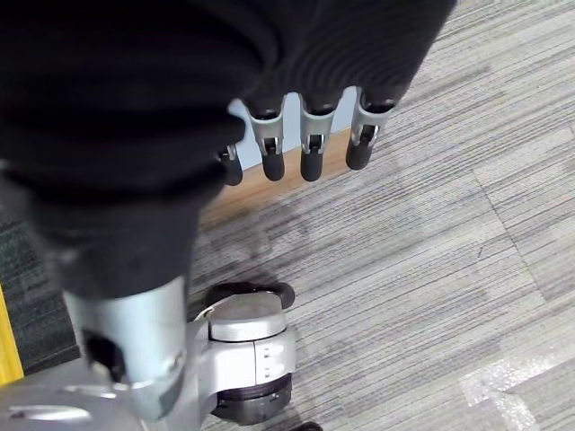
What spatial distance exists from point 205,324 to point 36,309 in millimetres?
558

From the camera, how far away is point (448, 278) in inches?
22.85

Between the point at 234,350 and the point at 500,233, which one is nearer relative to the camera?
the point at 234,350

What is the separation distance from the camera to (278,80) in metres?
0.065

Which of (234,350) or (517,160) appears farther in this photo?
(517,160)

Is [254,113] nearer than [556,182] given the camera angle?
Yes

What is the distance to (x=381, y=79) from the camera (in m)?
0.076

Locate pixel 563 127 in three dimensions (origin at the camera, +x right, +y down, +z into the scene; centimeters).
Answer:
(62.7, -21.7, 60.5)

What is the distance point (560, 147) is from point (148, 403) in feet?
2.806

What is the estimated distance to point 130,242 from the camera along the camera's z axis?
0.062 metres

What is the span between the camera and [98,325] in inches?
3.03

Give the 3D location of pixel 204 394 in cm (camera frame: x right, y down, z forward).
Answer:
(-5.4, 13.0, 22.2)

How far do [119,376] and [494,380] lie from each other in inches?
27.15

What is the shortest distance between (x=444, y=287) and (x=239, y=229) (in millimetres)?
440

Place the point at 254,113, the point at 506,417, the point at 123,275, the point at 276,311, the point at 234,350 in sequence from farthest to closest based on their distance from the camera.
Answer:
the point at 506,417 → the point at 276,311 → the point at 234,350 → the point at 254,113 → the point at 123,275

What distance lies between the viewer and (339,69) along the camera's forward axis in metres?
0.067

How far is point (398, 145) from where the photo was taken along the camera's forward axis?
0.625 meters

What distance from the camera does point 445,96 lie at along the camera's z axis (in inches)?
24.91

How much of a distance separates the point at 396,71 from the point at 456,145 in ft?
2.188

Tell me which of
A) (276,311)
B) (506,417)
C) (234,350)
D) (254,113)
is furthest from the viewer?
(506,417)

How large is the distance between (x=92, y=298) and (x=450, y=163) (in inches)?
27.75

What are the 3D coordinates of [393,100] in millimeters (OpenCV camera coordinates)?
(42, -45, 100)

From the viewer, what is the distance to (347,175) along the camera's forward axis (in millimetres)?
622
